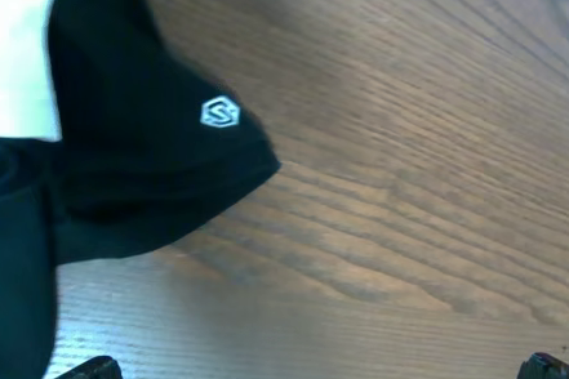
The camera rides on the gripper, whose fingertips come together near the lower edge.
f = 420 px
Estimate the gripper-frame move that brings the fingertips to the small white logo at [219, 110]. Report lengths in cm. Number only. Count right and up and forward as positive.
(-5, 3, 14)
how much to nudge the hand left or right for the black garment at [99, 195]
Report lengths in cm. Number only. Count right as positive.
-10
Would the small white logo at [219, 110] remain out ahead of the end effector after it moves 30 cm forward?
no
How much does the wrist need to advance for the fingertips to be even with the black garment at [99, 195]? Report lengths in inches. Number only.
4
